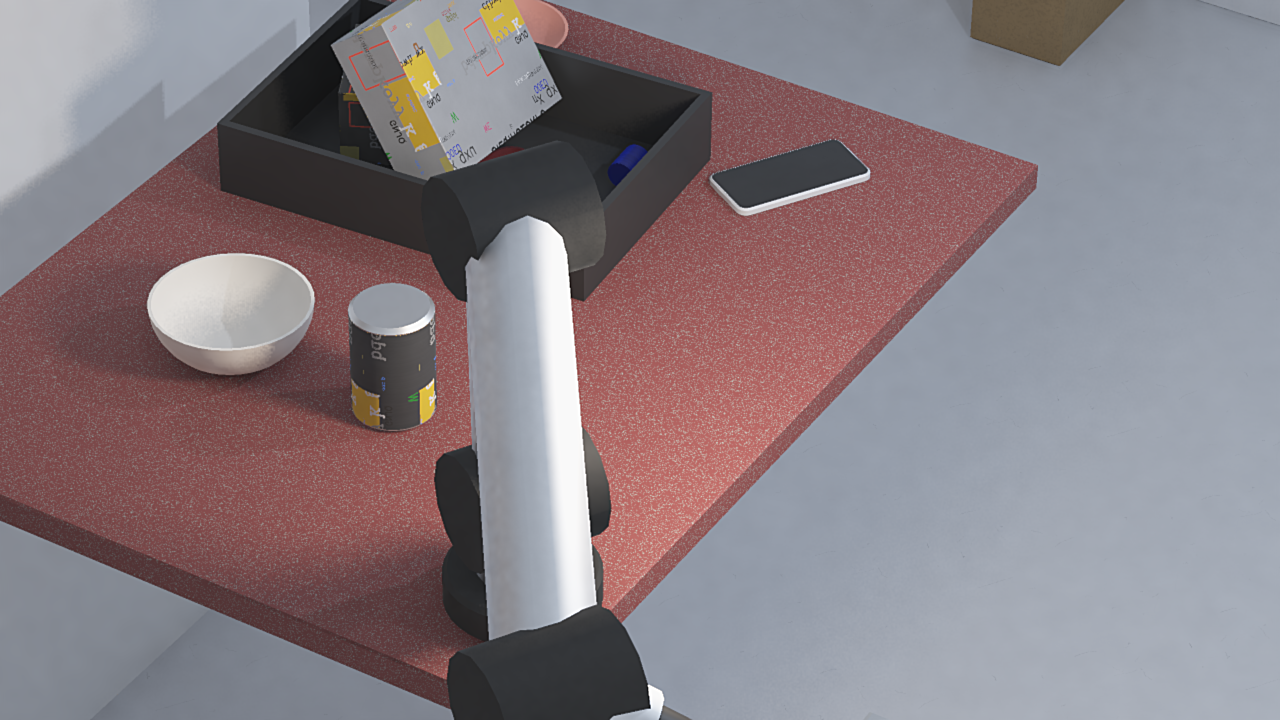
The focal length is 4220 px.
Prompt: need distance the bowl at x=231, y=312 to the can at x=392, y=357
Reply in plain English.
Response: Taking depth into account, the bowl at x=231, y=312 and the can at x=392, y=357 are 0.23 m apart.

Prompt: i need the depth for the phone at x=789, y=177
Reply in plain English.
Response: In this image, the depth of the phone at x=789, y=177 is roughly 3.93 m.

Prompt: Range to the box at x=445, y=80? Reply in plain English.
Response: The range from the camera to the box at x=445, y=80 is 3.84 m.

